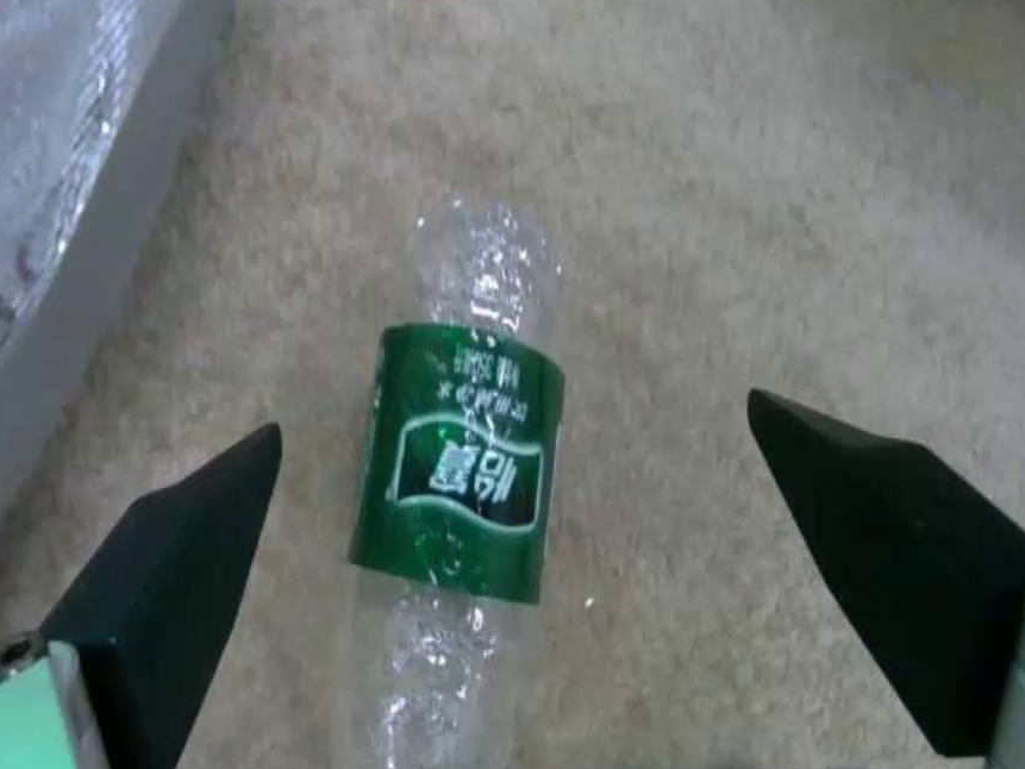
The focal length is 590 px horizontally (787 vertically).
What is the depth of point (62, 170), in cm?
13.9
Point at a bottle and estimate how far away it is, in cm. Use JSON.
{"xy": [441, 624], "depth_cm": 15.1}
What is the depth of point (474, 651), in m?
0.154
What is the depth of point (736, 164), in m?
0.268
